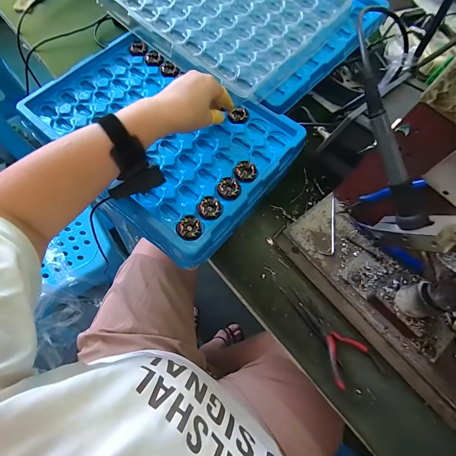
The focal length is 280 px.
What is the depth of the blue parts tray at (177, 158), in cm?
45.6
